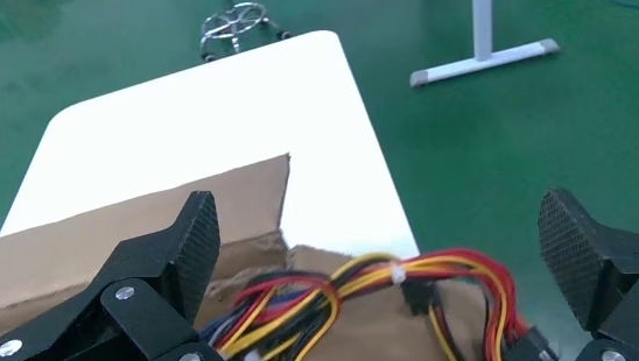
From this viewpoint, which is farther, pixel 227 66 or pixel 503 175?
pixel 503 175

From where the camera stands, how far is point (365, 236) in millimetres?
596

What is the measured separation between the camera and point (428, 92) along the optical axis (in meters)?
1.83

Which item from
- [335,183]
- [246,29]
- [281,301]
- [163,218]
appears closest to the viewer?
[281,301]

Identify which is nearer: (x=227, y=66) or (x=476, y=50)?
(x=227, y=66)

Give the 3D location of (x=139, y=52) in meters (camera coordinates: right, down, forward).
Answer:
(-0.977, -0.697, 2.805)

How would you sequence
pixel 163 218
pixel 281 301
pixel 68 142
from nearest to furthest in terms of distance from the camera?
pixel 281 301 → pixel 163 218 → pixel 68 142

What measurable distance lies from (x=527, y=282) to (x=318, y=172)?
776mm

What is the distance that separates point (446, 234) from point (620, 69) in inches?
35.98

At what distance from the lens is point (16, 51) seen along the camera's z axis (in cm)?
318.2

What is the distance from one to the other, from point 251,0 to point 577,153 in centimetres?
192.9

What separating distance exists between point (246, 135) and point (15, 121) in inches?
89.35

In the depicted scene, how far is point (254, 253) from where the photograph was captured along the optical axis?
0.25 metres

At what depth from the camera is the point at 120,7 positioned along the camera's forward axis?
3.32 metres

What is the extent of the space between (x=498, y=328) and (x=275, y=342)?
0.304ft

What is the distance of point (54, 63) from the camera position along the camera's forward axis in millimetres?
2954

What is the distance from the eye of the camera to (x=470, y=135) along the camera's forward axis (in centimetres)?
162.1

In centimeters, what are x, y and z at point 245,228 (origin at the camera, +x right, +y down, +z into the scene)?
(-3.7, 2.4, 25.9)

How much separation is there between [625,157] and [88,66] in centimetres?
262.7

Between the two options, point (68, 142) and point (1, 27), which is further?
point (1, 27)

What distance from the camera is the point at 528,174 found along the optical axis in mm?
1449

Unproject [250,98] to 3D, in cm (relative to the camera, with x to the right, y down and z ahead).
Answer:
(-11.7, -14.0, 87.2)

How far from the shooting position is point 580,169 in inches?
55.74
